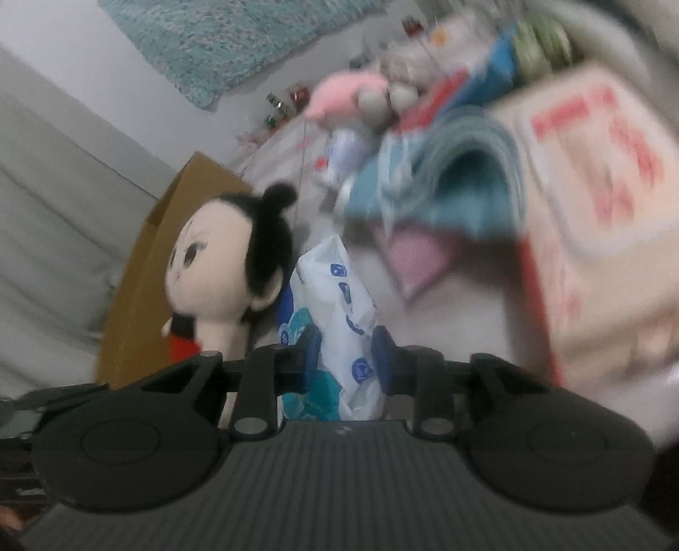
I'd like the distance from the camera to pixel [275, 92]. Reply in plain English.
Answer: Looks like 1.612 meters.
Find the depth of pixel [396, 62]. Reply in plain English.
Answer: Somewhere near 0.282 meters.
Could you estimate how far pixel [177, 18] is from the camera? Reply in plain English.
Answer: I'd estimate 1.137 meters.
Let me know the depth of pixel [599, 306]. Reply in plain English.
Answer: About 0.094 meters.
